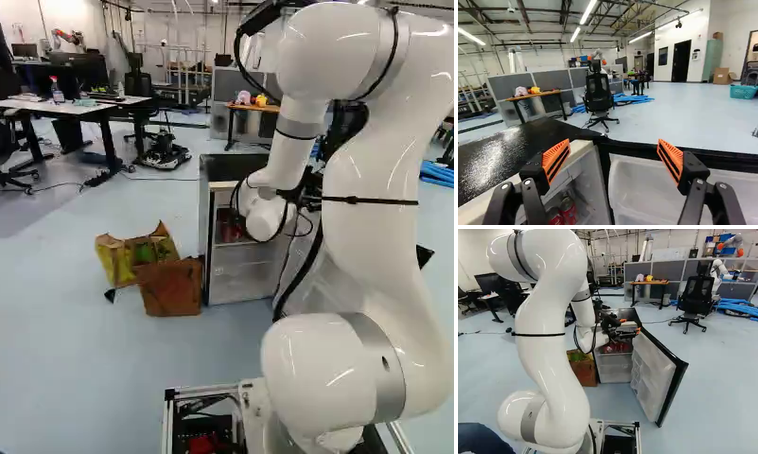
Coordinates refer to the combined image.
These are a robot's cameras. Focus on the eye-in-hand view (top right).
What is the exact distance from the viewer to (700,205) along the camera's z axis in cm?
8.5

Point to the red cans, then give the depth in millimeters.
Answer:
[569,211], 425 millimeters

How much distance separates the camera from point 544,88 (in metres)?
2.59

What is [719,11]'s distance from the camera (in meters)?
4.29

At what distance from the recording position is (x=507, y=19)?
4.68m

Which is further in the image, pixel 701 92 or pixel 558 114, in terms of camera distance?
pixel 701 92

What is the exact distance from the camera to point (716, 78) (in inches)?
186.57

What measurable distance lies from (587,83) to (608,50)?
21.180 ft

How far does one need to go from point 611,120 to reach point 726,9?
6.51m

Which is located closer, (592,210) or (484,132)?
(592,210)

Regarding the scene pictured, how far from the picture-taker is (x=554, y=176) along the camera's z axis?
138mm

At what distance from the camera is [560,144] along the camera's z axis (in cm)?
15.6

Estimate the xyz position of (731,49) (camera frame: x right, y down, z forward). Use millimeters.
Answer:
(4848, -2748, 4354)

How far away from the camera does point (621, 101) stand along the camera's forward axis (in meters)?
3.34

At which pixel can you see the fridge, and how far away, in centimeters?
[500,152], 28.8 centimeters

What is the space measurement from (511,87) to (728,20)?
7.64m

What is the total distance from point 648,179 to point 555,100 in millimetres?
2984

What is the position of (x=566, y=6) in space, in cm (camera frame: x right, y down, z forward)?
(-189.8, -454.5, 447.5)

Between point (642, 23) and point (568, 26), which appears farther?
point (642, 23)
